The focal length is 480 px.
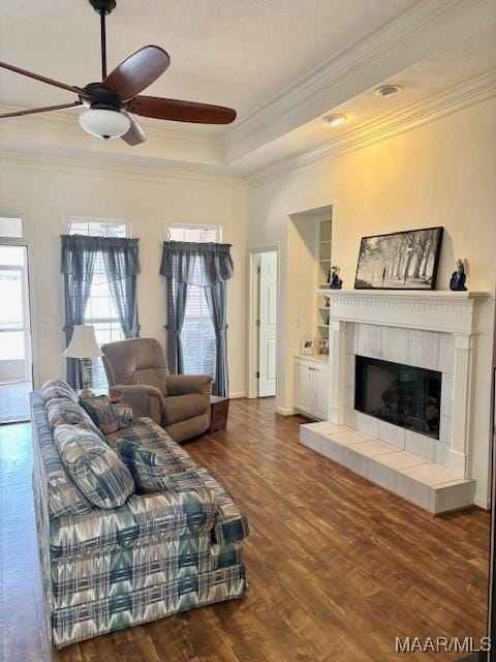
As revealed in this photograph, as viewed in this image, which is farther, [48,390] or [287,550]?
[48,390]

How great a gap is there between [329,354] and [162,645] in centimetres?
366

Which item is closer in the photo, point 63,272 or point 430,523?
point 430,523

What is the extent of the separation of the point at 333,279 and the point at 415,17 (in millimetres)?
2433

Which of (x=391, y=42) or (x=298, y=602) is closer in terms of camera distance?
(x=298, y=602)

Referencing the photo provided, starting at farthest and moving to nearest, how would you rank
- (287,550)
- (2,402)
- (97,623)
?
(2,402) > (287,550) > (97,623)

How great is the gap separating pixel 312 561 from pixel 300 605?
16.8 inches

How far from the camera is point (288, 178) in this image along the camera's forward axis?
19.2 feet

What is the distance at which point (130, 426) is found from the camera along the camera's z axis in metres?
4.08

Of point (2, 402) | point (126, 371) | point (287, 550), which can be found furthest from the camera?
point (2, 402)

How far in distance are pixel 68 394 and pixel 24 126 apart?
3054mm

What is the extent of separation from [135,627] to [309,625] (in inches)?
33.1

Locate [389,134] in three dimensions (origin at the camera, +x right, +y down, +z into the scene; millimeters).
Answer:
(1264, -1755, 4312)

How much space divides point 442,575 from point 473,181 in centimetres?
269

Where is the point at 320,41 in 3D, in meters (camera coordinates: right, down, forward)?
(0.54, -2.15, 3.58)

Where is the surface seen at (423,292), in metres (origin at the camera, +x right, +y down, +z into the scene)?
(1.40, -0.31, 3.85)

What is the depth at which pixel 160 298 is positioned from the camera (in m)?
6.34

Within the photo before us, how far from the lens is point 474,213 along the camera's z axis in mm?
3566

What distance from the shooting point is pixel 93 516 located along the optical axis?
2.20 metres

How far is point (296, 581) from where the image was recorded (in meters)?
2.70

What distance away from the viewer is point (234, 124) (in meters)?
5.44

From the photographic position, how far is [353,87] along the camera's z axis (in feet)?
12.4

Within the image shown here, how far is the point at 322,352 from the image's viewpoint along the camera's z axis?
6.01 metres
